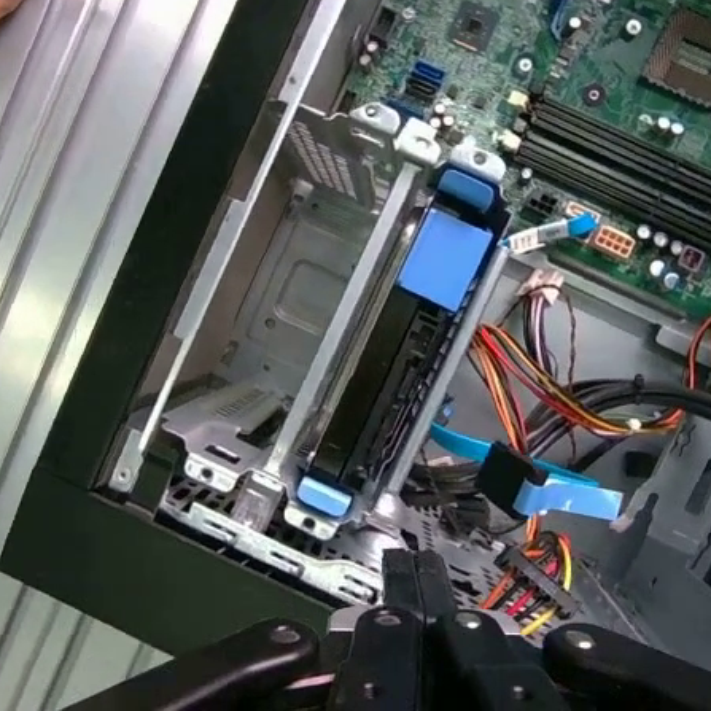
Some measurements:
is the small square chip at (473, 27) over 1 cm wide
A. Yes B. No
A.
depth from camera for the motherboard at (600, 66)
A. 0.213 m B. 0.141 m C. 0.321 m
C.
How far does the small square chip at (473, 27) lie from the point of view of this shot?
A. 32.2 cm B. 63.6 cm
A.
